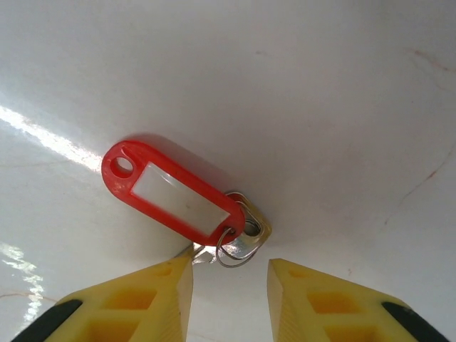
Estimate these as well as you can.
Operator: How long is the red-tagged key please in mm? Say it as you would aloud.
Robot: fifty millimetres
